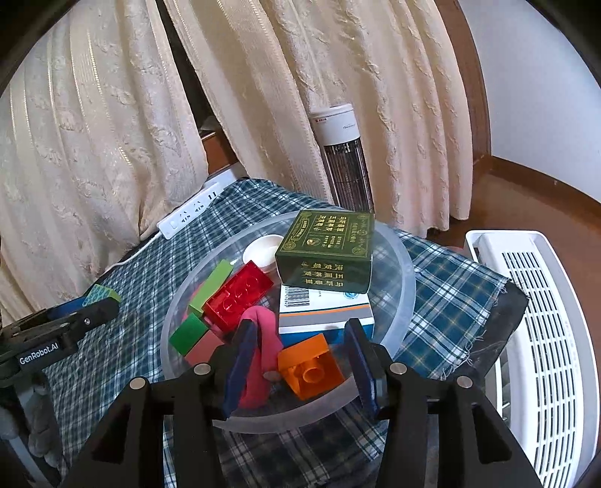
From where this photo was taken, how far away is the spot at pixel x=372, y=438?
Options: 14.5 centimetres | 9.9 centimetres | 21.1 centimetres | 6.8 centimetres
9.9 centimetres

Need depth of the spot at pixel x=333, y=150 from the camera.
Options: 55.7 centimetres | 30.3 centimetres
55.7 centimetres

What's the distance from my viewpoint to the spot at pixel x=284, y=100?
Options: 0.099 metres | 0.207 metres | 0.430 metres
0.430 metres

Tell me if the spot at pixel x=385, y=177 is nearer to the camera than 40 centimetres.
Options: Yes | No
No

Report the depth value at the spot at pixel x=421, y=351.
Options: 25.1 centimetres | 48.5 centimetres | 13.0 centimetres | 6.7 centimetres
13.0 centimetres

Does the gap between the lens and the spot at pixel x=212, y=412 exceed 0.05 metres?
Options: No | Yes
Yes

